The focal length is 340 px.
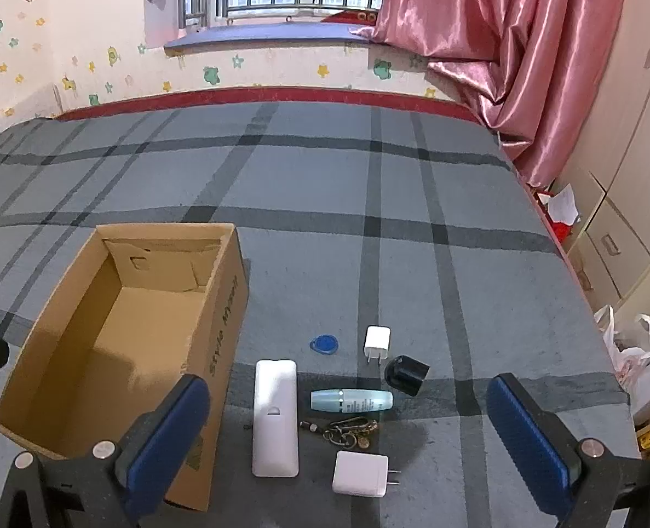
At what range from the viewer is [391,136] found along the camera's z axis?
2.617ft

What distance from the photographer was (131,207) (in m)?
0.602

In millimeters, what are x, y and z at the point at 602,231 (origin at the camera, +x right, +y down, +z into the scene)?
(1021, -135, 936)

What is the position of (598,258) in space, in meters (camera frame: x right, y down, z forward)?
(1.012, -0.033, 0.953)

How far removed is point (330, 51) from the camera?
111.6 cm

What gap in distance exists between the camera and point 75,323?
1.101 feet

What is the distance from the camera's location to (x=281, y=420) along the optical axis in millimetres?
314

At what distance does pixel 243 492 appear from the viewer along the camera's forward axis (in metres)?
0.267

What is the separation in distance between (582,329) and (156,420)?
1.739 feet

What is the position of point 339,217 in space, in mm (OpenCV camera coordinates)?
(25, -79, 571)

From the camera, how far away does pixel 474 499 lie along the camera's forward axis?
25.1 cm

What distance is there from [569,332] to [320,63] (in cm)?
122.6

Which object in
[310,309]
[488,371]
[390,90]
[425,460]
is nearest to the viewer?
[425,460]

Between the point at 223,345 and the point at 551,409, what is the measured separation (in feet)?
1.270

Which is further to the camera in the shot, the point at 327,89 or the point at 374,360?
the point at 327,89

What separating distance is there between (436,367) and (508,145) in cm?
110.4

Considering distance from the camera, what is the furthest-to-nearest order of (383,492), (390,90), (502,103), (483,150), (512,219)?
(390,90), (502,103), (483,150), (512,219), (383,492)

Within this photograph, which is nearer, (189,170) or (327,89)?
(189,170)

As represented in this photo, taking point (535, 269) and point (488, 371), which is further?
point (535, 269)

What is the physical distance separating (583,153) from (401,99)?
2.603ft

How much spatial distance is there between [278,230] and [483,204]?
40.0cm

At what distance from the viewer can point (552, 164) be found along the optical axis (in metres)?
1.138

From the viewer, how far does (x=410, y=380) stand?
336 mm
